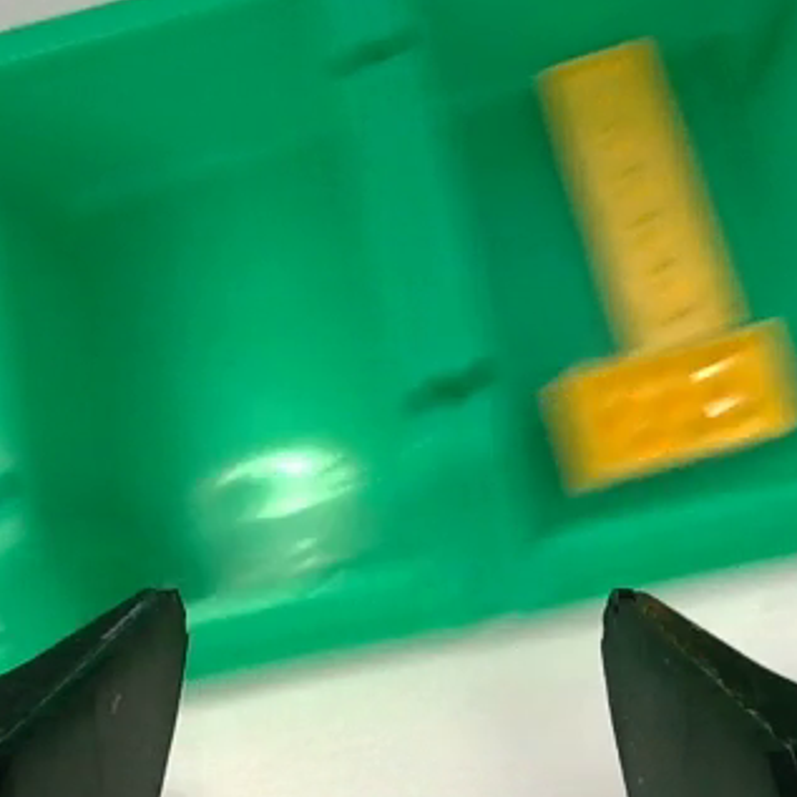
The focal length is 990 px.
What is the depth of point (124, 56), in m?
0.263
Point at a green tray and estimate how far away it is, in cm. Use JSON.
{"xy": [187, 287], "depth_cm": 32.3}
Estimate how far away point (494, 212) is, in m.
0.314
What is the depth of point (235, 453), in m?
0.314
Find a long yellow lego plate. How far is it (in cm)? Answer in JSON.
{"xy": [667, 282], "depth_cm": 29.1}
